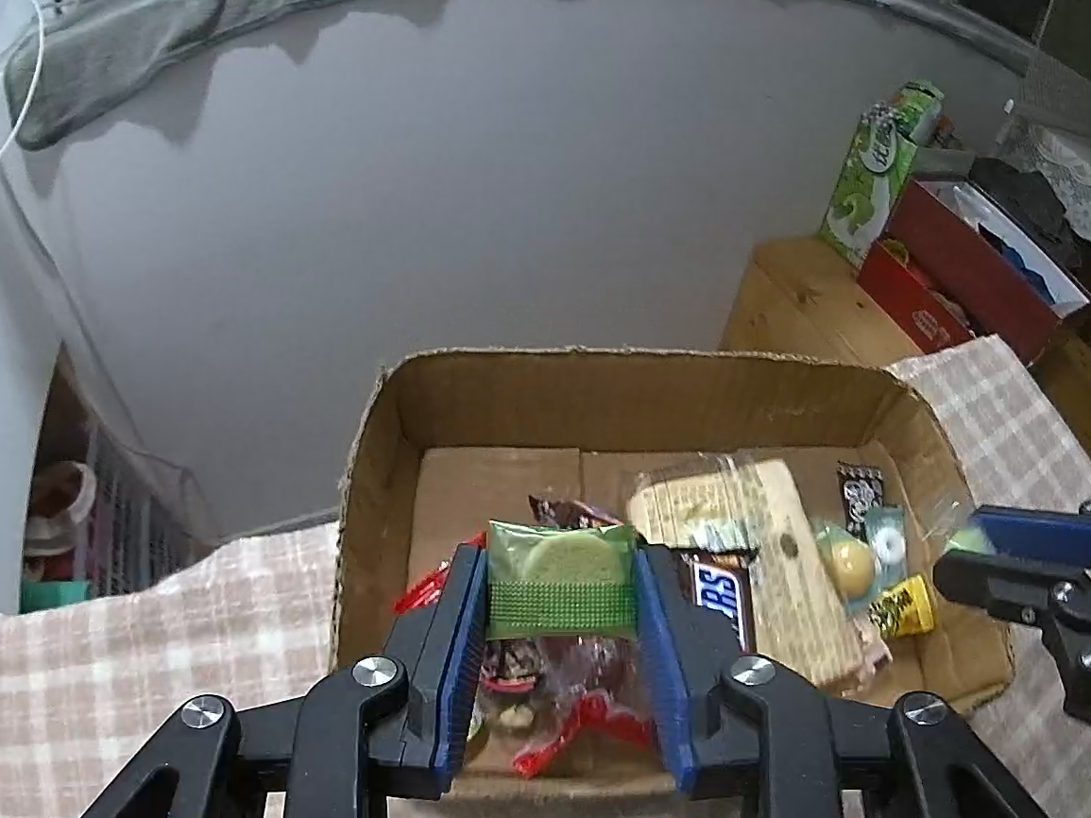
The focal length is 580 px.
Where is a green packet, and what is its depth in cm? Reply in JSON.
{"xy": [561, 578], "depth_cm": 12.4}
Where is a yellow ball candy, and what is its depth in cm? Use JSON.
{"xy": [847, 559], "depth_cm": 23.0}
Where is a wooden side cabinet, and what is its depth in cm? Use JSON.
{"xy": [809, 299], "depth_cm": 79.1}
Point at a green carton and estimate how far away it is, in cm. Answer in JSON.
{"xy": [880, 172], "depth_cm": 73.1}
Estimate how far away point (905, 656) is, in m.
0.227
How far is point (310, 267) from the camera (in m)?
0.594
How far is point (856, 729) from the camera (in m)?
0.068
